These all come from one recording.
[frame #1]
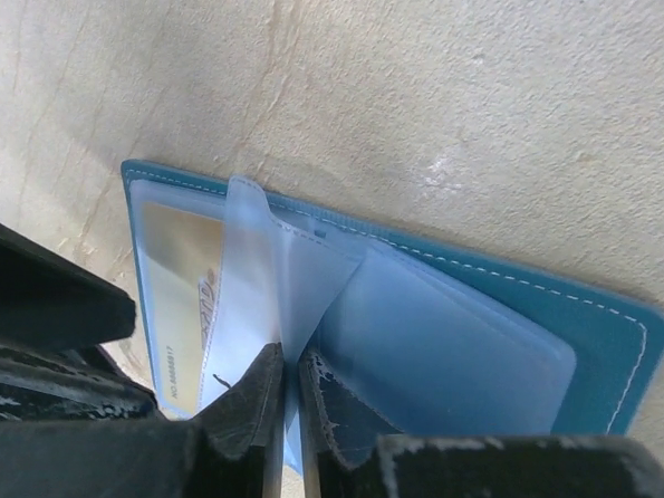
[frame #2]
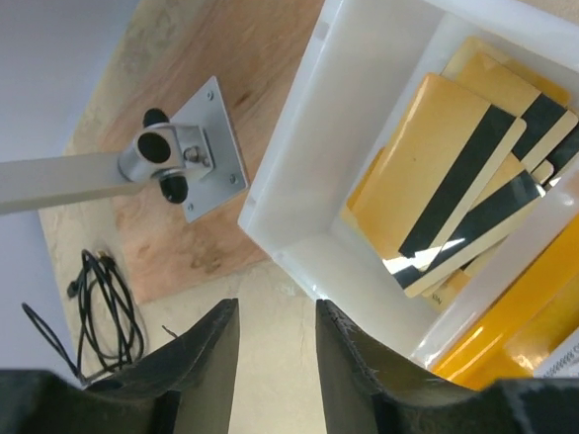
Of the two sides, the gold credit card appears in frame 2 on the right.
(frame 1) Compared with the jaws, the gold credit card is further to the left in the image.
